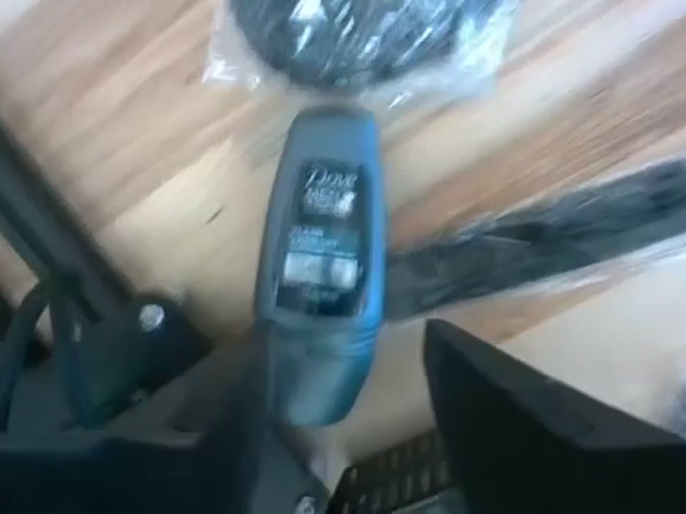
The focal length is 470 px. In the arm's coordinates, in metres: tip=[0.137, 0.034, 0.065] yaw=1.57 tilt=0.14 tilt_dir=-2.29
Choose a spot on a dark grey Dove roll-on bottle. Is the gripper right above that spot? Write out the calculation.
Dark grey Dove roll-on bottle: at (322, 262)
Spot straight below the gripper: (360, 283)
Offset right in the image ≈ -0.013 m
Offset up in the image ≈ 0.006 m
Image right, in the arm's axes = (cos(yaw), sin(yaw)) = (cos(1.57), sin(1.57)) = (0.001, 1.000)
Image up, in the arm's axes = (-sin(yaw), cos(yaw)) = (-1.000, 0.001)
Move = offset right · image right + offset up · image up = -0.013 · (0.001, 1.000) + 0.006 · (-1.000, 0.001) = (-0.006, -0.013) m
Target = tip + move = (0.137, 0.034) + (-0.006, -0.013) = (0.131, 0.021) m
Length of the move = √((-0.006)² + (-0.013)²) = 0.014 m
Lined up (within 0.02 m)? 0.014 < 0.02, so yes
